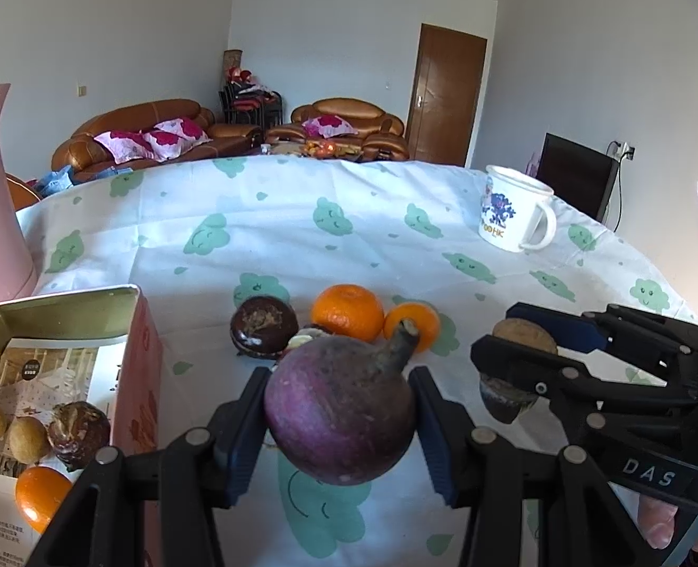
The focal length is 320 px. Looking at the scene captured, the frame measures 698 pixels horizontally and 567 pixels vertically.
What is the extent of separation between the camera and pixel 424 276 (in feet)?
0.996

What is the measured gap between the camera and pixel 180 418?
0.149m

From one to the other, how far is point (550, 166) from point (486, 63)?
2794 mm

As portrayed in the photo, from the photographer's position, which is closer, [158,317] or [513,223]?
[158,317]

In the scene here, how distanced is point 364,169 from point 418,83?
13.255 ft

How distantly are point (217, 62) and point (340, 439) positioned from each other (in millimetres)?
4719

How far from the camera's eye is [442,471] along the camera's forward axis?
0.072m

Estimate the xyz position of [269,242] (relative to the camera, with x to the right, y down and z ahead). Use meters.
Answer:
(-0.081, -0.042, 0.320)

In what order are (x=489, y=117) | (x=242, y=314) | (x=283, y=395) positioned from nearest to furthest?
(x=283, y=395), (x=242, y=314), (x=489, y=117)

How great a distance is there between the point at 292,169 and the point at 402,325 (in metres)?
0.343

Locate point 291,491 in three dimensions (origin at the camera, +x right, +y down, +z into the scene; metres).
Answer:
(-0.027, 0.098, 0.127)

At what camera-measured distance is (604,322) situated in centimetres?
13.0

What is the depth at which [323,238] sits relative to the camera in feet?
1.125

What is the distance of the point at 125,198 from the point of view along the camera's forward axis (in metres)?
0.297

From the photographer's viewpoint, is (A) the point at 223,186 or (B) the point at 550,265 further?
(B) the point at 550,265

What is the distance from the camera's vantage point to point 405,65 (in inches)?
133.52

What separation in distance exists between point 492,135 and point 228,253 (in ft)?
12.984

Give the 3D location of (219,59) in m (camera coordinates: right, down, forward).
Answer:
(-1.710, -3.036, 3.309)

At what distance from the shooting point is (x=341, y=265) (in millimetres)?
302

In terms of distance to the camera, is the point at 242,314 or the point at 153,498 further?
the point at 242,314

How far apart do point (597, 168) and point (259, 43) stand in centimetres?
425.0

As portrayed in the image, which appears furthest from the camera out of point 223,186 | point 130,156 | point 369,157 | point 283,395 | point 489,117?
point 489,117

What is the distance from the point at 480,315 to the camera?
10.29 inches
